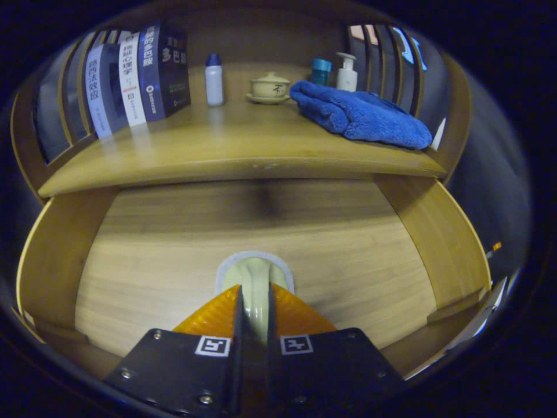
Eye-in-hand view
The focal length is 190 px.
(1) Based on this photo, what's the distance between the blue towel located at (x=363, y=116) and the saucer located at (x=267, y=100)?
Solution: about 20.9 cm
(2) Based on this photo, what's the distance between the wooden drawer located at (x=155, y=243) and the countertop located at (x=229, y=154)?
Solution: about 17.3 cm
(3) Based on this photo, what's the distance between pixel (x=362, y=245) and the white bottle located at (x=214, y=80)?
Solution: about 39.3 cm
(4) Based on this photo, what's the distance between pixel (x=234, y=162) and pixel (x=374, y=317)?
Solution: about 23.5 cm
